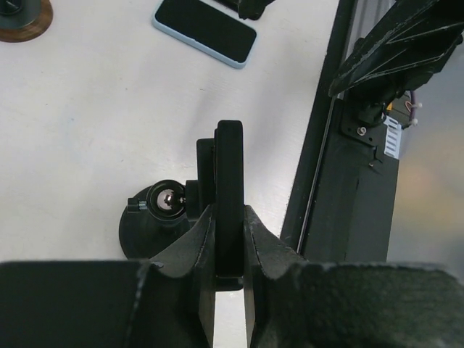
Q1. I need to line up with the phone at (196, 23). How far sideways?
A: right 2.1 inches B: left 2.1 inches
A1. B

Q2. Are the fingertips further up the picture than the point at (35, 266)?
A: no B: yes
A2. B

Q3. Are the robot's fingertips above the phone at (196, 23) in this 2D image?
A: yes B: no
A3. B

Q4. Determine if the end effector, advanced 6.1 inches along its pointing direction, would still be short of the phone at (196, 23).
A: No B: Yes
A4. B

